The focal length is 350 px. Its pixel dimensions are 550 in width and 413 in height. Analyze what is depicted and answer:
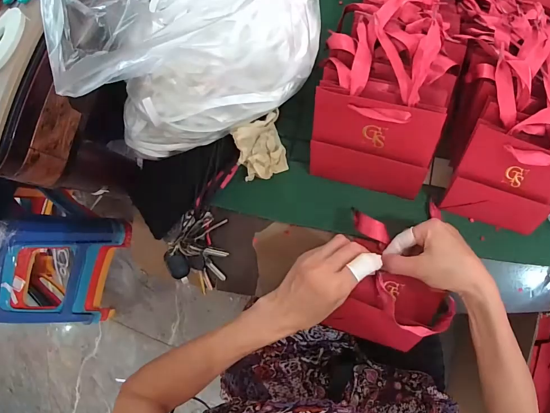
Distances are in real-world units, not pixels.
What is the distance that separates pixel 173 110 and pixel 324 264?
9.02 inches

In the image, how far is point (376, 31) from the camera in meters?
0.331

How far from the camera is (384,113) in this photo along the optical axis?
1.096 feet

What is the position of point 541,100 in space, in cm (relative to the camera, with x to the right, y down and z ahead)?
(29.8, -11.9, 29.4)

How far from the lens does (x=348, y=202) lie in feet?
1.444

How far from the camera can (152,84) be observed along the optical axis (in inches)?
13.40

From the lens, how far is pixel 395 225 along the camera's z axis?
1.421 ft

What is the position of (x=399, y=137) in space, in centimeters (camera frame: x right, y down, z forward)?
(13.5, -7.6, 35.7)

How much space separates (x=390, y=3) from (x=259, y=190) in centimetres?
28.9

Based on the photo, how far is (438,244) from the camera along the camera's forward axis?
325mm

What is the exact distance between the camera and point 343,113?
0.363m

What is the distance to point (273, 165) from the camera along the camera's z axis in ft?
1.482

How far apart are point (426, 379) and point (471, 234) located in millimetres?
243

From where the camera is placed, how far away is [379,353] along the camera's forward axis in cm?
50.9

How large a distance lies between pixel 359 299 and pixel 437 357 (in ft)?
0.735

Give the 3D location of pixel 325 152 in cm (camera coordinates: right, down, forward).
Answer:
(5.9, -6.4, 40.4)
